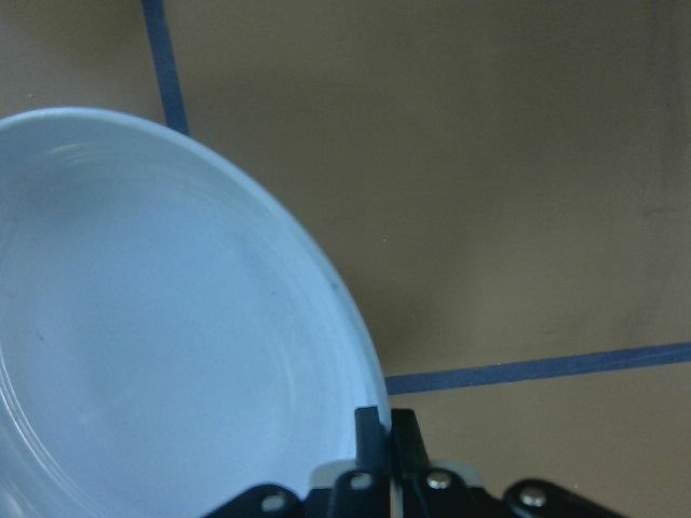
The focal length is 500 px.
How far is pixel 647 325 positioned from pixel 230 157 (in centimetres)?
21.2

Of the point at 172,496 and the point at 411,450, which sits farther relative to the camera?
the point at 172,496

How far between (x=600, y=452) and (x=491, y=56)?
0.648 ft

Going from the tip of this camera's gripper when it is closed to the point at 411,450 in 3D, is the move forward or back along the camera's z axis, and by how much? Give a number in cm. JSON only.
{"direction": "back", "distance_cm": 3.0}

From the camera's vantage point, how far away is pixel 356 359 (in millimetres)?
169

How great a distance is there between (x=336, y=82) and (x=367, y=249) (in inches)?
3.08

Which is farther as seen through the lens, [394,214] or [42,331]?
[394,214]

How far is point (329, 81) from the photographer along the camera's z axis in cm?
22.8

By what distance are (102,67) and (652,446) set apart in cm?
32.3

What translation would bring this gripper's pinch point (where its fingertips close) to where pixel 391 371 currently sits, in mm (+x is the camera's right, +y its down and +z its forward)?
(10, -1, 91)

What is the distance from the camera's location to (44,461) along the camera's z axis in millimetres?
211

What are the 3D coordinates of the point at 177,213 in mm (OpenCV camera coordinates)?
(-59, -16, 175)

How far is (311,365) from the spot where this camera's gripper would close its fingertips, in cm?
3.9

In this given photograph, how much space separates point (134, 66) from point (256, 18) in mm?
62

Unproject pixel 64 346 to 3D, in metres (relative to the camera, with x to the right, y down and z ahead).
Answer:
(-0.114, 0.035, 0.201)

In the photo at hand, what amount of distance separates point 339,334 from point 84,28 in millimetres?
189

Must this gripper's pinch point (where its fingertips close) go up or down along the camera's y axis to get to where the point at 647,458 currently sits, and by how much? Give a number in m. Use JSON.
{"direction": "down", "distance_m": 0.041}

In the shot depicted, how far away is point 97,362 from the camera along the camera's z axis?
20.3 cm

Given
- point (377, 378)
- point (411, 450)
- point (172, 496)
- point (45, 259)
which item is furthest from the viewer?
point (172, 496)

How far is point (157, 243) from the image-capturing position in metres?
0.181

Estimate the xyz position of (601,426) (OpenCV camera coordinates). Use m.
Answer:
(0.125, 0.083, 0.246)

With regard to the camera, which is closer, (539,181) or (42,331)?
(42,331)

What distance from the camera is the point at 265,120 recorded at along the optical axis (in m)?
0.234

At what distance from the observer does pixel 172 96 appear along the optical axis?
23.5 centimetres

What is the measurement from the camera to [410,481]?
0.119m

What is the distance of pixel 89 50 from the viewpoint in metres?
0.235

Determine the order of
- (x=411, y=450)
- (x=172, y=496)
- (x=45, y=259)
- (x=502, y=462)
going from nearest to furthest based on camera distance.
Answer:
(x=411, y=450), (x=45, y=259), (x=172, y=496), (x=502, y=462)
